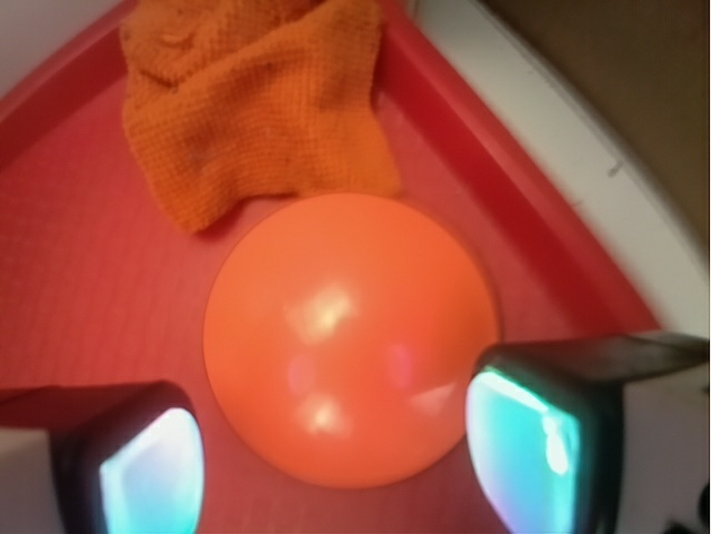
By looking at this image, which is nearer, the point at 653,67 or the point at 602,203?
the point at 653,67

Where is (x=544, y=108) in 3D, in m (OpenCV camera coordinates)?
(0.078, -0.061, 0.132)

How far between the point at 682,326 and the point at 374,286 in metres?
0.119

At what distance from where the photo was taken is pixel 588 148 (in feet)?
0.423

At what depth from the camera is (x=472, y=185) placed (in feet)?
0.392

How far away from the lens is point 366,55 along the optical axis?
110 millimetres

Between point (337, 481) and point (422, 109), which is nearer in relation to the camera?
point (337, 481)

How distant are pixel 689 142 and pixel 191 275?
6.75 inches

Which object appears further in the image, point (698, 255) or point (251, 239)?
point (698, 255)

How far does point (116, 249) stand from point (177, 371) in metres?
0.050

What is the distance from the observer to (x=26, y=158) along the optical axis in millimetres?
140

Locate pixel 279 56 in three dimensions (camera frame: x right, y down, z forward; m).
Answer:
(-0.016, -0.058, 0.095)

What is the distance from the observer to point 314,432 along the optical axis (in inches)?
3.21

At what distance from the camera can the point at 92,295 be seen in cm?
12.9

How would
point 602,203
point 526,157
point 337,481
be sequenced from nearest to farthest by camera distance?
point 337,481, point 526,157, point 602,203

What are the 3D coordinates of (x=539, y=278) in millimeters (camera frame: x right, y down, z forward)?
(65, 2, 116)

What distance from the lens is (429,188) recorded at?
0.410 ft

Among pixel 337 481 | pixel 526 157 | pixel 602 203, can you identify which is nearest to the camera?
pixel 337 481

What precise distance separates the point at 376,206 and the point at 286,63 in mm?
47

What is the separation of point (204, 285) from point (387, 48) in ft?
0.328

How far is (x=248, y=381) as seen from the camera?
85mm

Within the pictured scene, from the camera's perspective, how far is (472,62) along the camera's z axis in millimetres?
136

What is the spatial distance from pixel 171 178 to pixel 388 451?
3.70 inches
